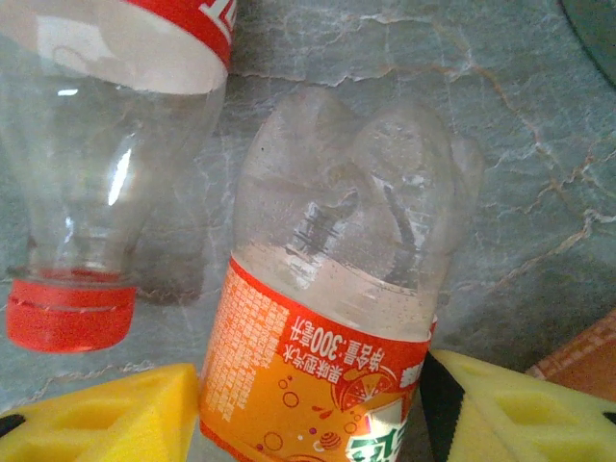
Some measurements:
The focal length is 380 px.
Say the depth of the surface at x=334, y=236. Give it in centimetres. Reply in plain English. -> Roughly 8.7cm.
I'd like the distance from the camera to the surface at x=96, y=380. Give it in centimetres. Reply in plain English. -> I'd estimate 13.7cm.
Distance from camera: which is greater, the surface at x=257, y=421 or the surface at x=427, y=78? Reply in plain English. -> The surface at x=427, y=78 is deeper.
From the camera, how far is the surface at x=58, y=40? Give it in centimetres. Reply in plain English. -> The surface at x=58, y=40 sits about 7.9cm away.
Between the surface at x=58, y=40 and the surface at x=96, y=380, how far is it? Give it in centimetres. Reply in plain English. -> That's roughly 11.3cm.
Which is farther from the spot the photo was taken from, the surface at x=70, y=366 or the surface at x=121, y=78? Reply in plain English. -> The surface at x=70, y=366 is further.
